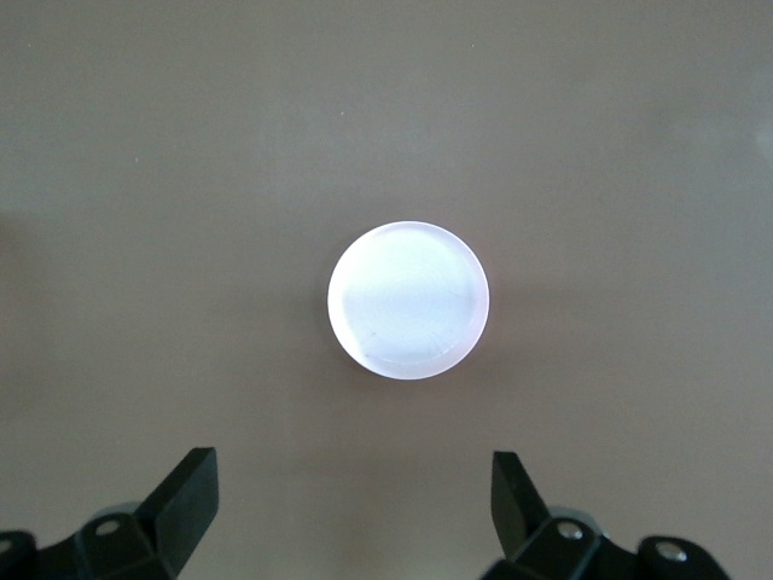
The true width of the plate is 7.3 in.
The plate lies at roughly 21.4 in from the camera.
